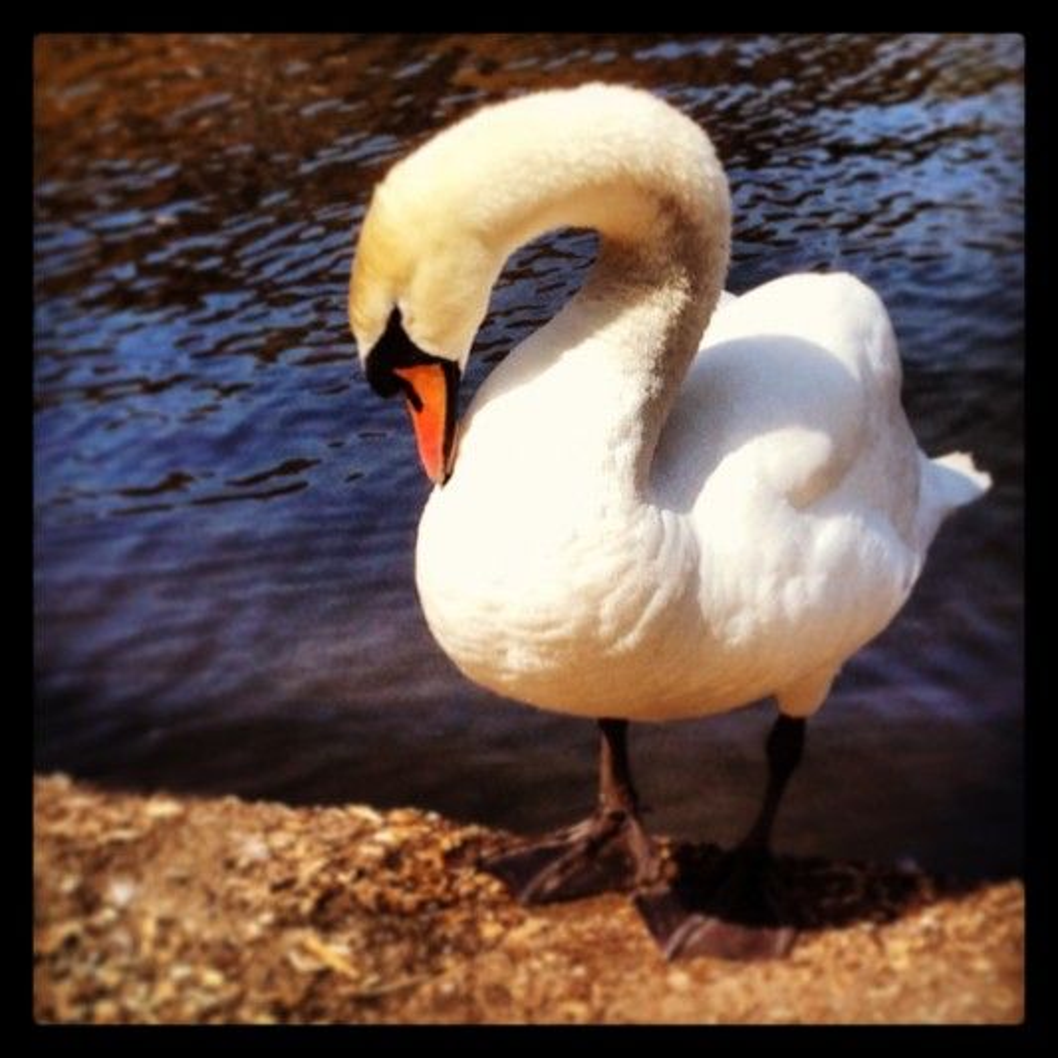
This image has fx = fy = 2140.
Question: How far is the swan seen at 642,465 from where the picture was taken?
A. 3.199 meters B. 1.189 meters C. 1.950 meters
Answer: C

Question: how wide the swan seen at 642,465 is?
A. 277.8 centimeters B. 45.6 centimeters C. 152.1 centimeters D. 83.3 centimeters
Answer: B

